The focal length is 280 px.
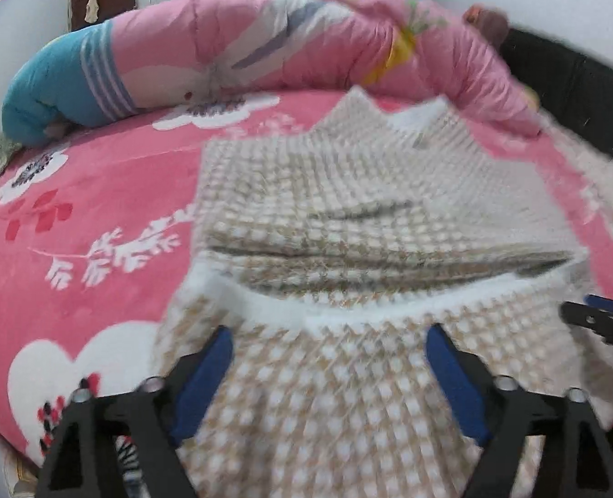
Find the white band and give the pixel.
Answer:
(373, 314)

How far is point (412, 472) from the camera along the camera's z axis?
101 mm

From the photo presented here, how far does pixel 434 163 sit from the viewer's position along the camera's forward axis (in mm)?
263

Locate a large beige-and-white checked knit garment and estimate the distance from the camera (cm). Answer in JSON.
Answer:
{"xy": [351, 248], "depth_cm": 18.7}

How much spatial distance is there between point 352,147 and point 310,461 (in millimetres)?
269

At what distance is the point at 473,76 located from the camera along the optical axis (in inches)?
20.14

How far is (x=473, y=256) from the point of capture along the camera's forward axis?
0.601 feet

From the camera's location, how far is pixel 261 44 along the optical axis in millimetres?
450

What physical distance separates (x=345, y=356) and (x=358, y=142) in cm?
25.4

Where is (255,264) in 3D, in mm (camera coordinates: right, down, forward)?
(-34, 10, 184)

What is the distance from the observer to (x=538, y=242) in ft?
0.644

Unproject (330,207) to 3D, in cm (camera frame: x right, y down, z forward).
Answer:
(1.8, -3.2, 21.2)

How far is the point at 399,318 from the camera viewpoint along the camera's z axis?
162mm

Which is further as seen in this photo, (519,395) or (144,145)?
(144,145)

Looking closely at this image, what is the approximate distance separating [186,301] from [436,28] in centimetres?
71.8

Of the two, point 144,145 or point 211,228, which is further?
point 144,145

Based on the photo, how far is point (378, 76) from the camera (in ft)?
1.733

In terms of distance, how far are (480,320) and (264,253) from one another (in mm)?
151

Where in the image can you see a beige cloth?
[610,184]

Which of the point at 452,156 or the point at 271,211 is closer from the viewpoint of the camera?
the point at 271,211
